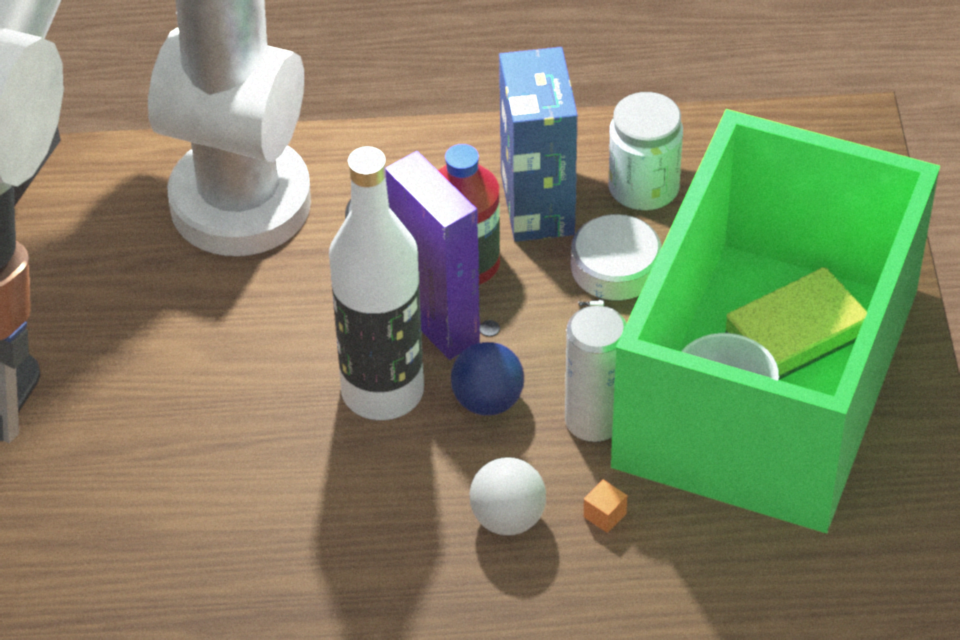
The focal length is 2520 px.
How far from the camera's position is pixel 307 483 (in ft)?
7.354

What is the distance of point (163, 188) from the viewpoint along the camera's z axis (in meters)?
2.476

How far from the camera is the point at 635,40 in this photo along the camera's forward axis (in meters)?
3.563

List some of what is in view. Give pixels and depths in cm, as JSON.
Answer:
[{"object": "coin", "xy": [489, 328], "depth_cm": 235.2}, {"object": "ball", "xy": [507, 496], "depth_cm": 215.5}]

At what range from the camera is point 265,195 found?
2.408 metres

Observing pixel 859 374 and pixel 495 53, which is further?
pixel 495 53

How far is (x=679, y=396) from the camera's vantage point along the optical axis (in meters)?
2.135

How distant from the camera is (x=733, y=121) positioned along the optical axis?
2.287m

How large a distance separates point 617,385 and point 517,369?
13.0 centimetres

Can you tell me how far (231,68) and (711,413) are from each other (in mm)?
537

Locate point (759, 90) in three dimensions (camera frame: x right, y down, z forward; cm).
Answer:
(38.8, -31.9, 349.5)

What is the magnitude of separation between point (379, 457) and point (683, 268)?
32.0cm

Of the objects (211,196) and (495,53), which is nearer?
(211,196)

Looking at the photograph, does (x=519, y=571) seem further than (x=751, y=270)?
No

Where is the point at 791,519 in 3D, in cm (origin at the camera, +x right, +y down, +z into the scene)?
(27.3, 17.5, 220.3)

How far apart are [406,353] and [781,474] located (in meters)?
0.346

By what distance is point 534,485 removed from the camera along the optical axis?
2166 mm

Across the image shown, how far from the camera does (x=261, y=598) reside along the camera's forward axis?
2.163m
